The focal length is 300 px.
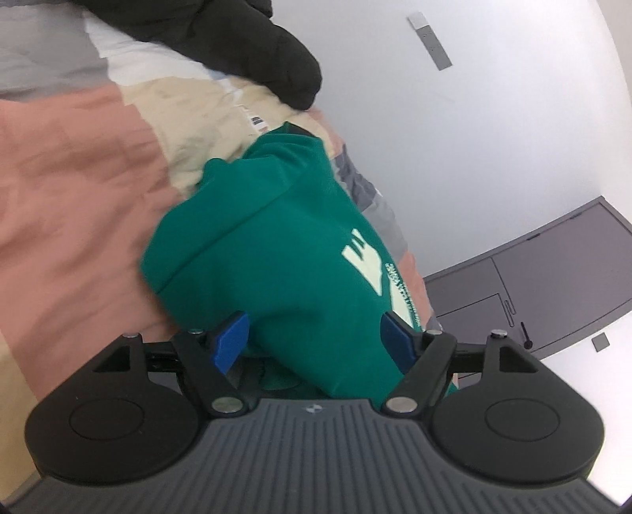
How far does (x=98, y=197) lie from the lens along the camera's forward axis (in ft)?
0.538

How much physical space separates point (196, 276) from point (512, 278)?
1865 mm

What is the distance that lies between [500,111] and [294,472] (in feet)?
6.133

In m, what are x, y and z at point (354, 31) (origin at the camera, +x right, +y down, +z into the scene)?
(0.205, -1.149, 1.267)

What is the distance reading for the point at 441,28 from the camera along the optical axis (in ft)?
3.803

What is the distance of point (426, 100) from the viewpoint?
4.640ft

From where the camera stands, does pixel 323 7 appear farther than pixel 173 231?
Yes

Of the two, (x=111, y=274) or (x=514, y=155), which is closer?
(x=111, y=274)

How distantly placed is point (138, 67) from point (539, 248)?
2.098m

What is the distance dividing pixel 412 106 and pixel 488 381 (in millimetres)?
1684

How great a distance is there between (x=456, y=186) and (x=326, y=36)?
3.770 ft

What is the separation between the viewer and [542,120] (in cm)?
128.4

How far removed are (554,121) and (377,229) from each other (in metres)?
1.615

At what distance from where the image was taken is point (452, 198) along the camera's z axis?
1695 mm

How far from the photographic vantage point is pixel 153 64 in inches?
9.90

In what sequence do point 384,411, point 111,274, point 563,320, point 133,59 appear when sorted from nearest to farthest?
point 384,411 → point 111,274 → point 133,59 → point 563,320

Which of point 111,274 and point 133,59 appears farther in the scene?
point 133,59

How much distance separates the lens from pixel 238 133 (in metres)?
0.359

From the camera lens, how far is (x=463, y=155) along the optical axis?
1538 mm

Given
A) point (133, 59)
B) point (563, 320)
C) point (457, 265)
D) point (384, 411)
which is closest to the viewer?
point (384, 411)

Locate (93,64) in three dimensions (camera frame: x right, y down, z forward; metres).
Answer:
(-0.210, -0.174, 0.181)

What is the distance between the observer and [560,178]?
4.705 feet

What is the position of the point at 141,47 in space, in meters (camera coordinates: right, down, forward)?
(-0.203, -0.234, 0.242)
